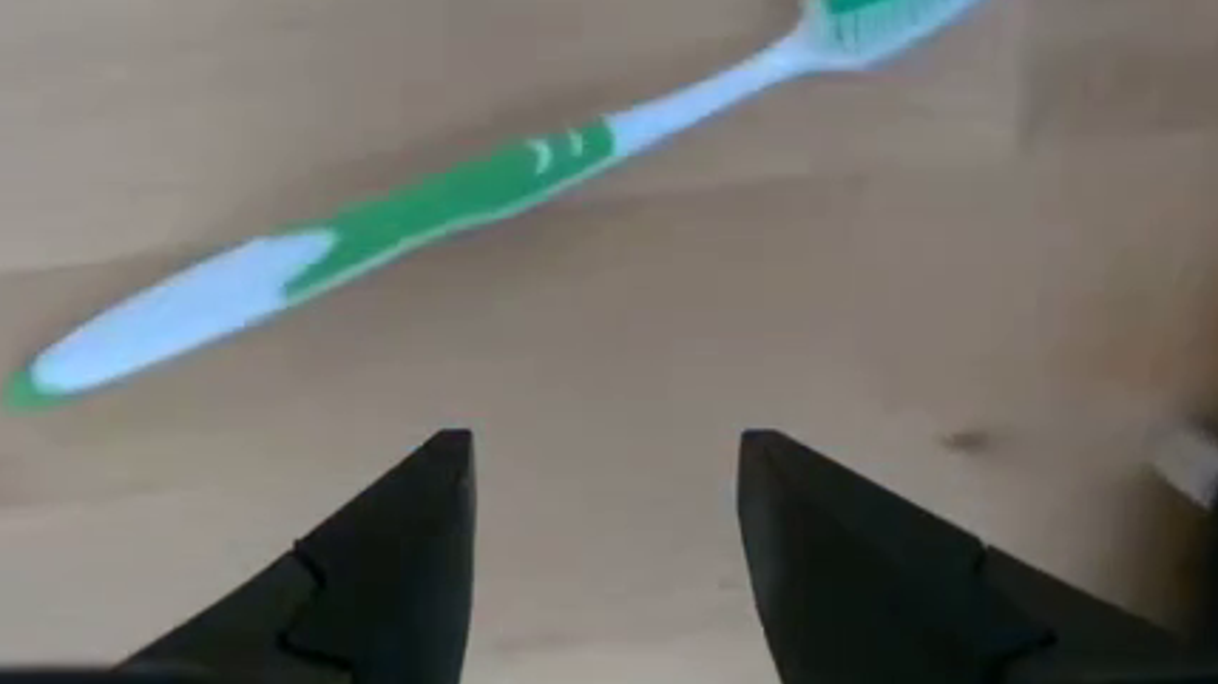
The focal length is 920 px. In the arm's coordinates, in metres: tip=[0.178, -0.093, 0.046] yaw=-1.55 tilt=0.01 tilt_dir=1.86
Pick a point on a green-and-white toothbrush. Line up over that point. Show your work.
Green-and-white toothbrush: pixel (509, 174)
Going straight down, the gripper lands at: (594, 292)
Offset right in the picture ≈ -0.015 m
Offset up in the picture ≈ 0.022 m
Picture right, in the arm's axes = (cos(yaw), sin(yaw)) = (cos(-1.55), sin(-1.55)) = (0.021, -1.000)
Picture up, in the arm's axes = (-sin(yaw), cos(yaw)) = (1.000, 0.021)
Move = offset right × picture right + offset up × picture up = -0.015 × (0.021, -1.000) + 0.022 × (1.000, 0.021) = (0.022, 0.015) m
Goal = tip + move = (0.178, -0.093) + (0.022, 0.015) = (0.200, -0.078) m
Length of the move = √(0.022² + 0.015²) = 0.027 m
Lined up before moving (within 0.02 m)? 0.027 ≥ 0.02, so no
